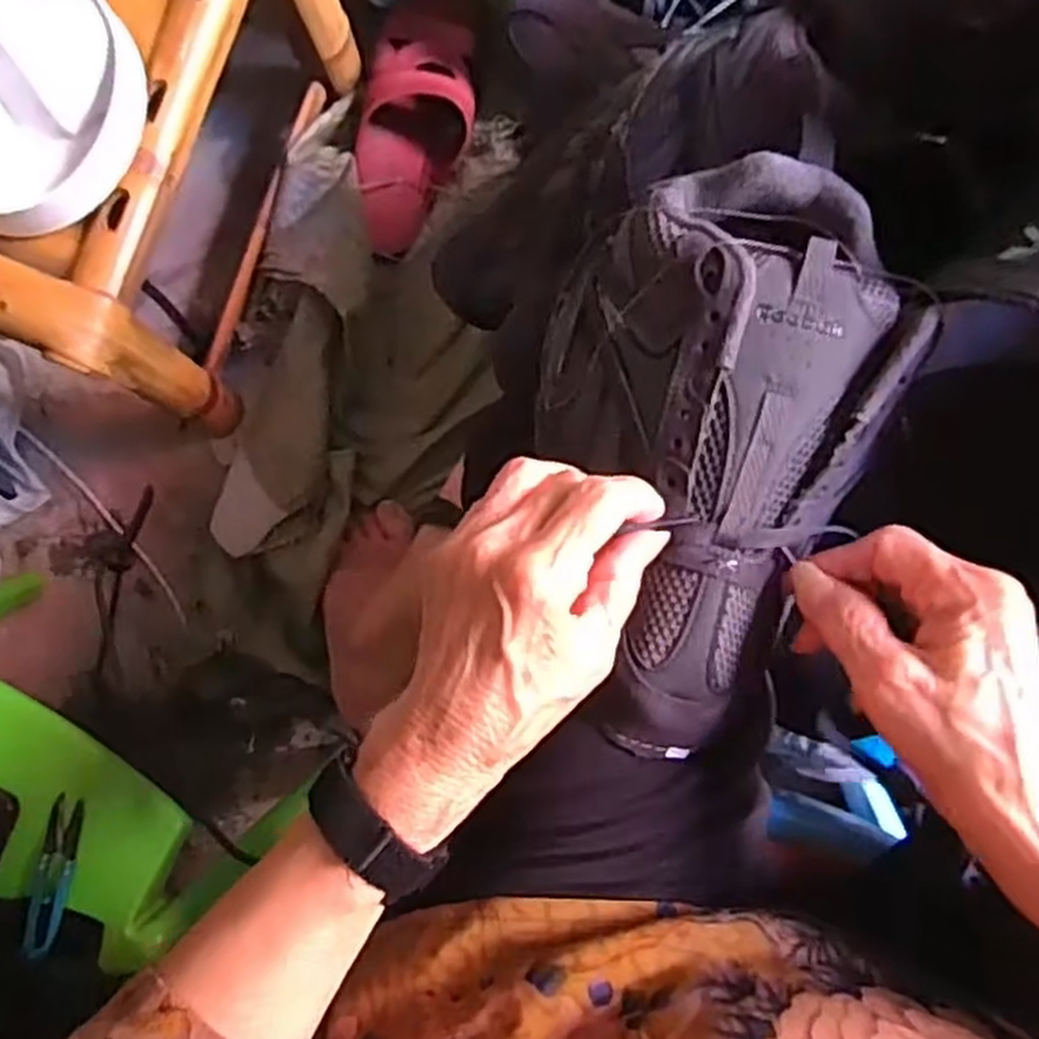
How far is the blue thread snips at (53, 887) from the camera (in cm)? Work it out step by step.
Edge pixels: (72, 800), (31, 960)
Real size across the view ~ 10.5 cm
Size in pixels = sqrt((72 - 31)**2 + (960 - 800)**2) = 165 px
Focal length ~ 870 px
Distance = focal length * real size / size in pixels = 870 * 10.5 / 165 = 55.4 cm
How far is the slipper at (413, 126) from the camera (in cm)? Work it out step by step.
Edge pixels: (439, 0), (391, 259)
Real size across the view ~ 23.4 cm
Size in pixels = sqrt((439 - 391)**2 + (259 - 0)**2) = 263 px
Distance = focal length * real size / size in pixels = 870 * 23.4 / 263 = 77.4 cm
